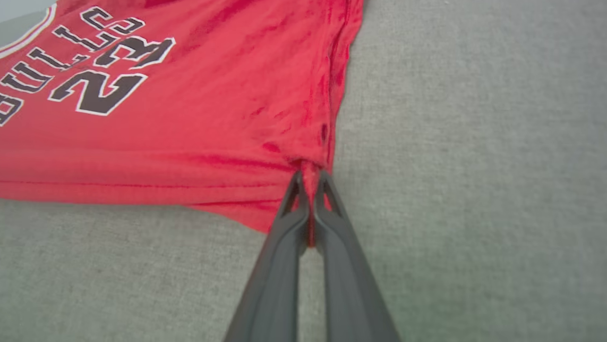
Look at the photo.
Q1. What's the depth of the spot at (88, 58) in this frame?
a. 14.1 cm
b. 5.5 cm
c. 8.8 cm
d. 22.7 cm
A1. d

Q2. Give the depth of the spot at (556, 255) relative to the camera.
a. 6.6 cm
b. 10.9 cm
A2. b

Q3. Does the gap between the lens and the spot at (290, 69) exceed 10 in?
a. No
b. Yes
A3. a

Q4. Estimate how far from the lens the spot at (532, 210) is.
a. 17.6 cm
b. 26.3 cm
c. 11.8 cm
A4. c

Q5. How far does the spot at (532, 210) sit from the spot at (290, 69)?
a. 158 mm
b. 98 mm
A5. a

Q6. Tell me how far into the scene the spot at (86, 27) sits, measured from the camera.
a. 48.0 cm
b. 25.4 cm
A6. b

